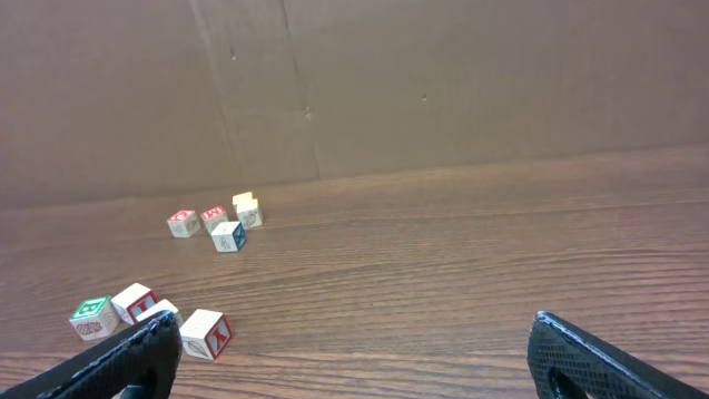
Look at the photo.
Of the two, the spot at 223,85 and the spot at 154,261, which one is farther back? The spot at 223,85
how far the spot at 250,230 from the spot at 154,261 0.135 m
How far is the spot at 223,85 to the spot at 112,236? 0.305 m
